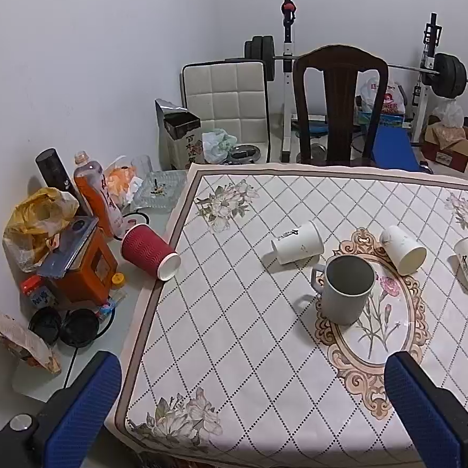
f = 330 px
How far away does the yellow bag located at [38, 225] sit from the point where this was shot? 55.4 centimeters
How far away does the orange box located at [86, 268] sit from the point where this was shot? 55.9 centimeters
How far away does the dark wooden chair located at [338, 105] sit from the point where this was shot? 127.1 centimeters
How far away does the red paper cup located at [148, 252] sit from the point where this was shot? 61.2 centimeters
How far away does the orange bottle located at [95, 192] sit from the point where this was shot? 64.3 centimeters
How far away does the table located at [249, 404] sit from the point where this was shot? 47.4 centimeters
